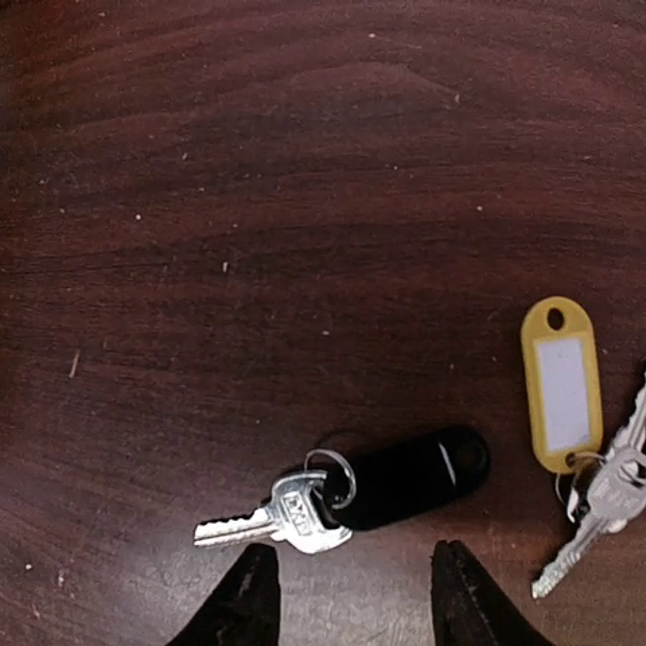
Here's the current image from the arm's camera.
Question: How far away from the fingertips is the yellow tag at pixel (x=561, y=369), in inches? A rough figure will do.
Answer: 3 in

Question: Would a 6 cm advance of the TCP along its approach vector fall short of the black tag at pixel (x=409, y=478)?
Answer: no

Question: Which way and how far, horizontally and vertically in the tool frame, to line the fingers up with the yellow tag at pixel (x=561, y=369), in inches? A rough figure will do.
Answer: right: 2 in / up: 1 in

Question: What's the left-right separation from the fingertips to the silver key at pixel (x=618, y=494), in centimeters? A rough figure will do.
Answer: right: 7 cm

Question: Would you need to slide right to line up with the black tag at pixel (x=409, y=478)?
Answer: yes

